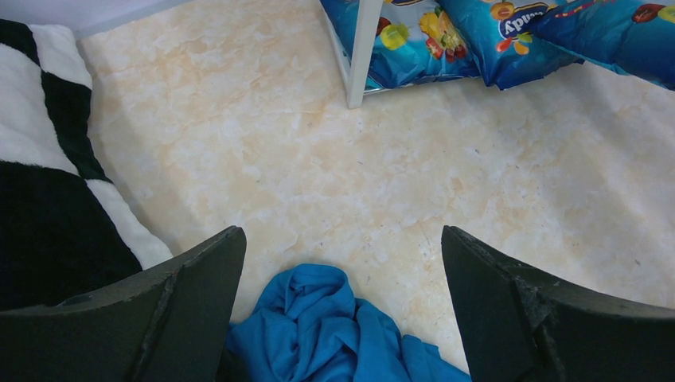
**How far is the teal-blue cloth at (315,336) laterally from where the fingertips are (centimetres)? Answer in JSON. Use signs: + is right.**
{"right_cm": -2.7}

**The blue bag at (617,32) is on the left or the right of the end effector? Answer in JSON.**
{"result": "right"}

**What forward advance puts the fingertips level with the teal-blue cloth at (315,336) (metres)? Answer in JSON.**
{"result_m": 0.025}

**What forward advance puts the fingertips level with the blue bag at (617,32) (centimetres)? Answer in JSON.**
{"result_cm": 23.4}

